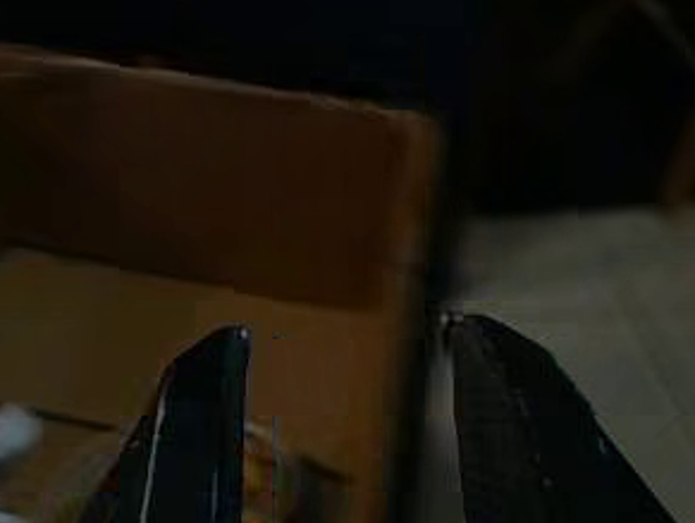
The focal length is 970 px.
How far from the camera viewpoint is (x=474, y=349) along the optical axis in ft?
0.325

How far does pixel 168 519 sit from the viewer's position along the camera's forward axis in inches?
3.00

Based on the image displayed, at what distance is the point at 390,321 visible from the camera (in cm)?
43.4

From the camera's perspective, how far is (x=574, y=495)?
0.080m

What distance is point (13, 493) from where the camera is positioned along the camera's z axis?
1.739 feet

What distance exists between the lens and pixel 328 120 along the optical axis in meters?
0.557

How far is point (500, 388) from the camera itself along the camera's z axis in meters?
0.091

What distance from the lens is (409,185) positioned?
52.0 cm

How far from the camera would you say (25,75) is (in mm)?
562
